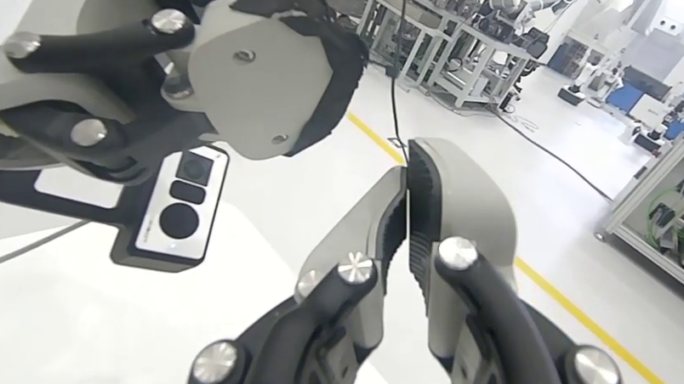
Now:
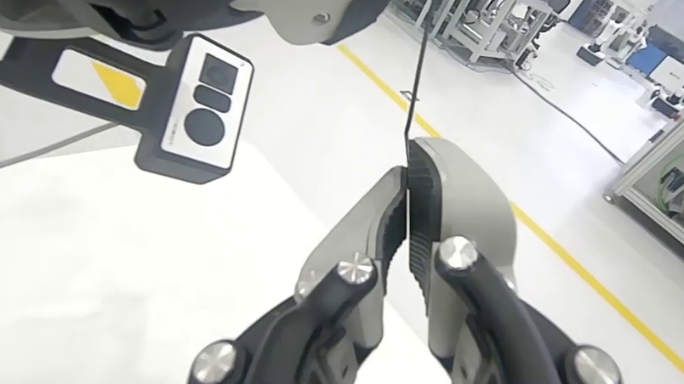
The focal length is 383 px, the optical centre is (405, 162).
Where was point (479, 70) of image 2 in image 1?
[464, 115]
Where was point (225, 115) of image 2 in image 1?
[199, 207]
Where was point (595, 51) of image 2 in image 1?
[575, 92]
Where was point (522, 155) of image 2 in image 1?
[512, 196]
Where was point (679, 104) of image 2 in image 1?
[660, 139]
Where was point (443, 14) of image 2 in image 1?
[427, 63]
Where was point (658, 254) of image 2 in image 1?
[654, 291]
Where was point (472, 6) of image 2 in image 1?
[454, 55]
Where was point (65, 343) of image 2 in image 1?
out of view
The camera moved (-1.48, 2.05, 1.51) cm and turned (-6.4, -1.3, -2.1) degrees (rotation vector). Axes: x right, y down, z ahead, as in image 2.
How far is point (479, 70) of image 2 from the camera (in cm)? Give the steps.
In image 1: (464, 115)
Lens distortion: small
With the camera's turn undone = (464, 115) rotated by (6.4, 1.3, 2.1) degrees = (477, 73)
Parallax in y = 73 - 70 = 3 px, too small to triangulate
Depth: about 387.7 cm
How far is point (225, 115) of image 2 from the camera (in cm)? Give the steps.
In image 1: (199, 207)
Lens distortion: small
With the camera's turn undone = (199, 207) rotated by (6.4, 1.3, 2.1) degrees = (211, 156)
Parallax in y = 156 - 115 = 41 px
Pixels from centre = 156 - 162 = -6 px
Depth = (focal length * move down - pixels from centre * move ahead) / parallax = (383 * 2.05 - (-6) * 1.51) / 41 = (785.15 - (-9.06)) / 41 = 794.21 / 41 = 19.4 cm
